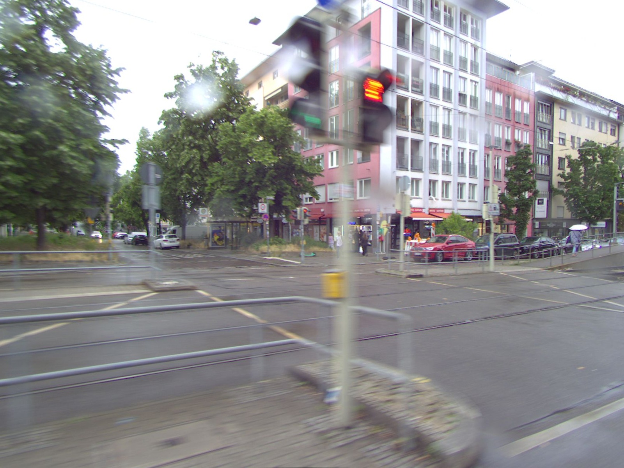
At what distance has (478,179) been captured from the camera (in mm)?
35140

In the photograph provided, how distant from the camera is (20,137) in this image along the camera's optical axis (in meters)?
15.8

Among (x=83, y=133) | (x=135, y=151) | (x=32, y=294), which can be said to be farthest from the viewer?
(x=135, y=151)

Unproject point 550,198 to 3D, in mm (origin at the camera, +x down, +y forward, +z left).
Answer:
(-3897, 43870, -26994)

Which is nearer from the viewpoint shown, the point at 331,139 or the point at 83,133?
the point at 331,139

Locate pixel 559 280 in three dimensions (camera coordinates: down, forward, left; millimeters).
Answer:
(1471, 12741, -8167)

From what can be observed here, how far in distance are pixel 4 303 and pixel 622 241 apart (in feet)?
114

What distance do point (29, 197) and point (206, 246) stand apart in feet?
58.4

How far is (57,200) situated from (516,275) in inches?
784

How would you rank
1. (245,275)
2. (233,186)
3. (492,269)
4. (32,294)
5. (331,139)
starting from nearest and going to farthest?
1. (331,139)
2. (32,294)
3. (245,275)
4. (492,269)
5. (233,186)

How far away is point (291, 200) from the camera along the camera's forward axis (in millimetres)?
27426

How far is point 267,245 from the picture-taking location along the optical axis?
1025 inches

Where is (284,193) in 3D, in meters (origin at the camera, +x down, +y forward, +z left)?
(-2.72, 26.93, 1.98)

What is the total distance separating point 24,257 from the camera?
17.6 metres

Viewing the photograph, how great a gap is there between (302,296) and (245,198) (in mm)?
19168

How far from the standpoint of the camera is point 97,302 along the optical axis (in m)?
7.62

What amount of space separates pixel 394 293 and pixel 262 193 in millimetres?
17255

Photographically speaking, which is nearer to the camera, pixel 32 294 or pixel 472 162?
pixel 32 294

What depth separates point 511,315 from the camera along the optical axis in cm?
731

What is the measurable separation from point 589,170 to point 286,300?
4431cm

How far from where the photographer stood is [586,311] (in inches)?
311

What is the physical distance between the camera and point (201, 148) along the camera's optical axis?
34.0 meters

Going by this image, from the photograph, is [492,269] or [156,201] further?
[492,269]
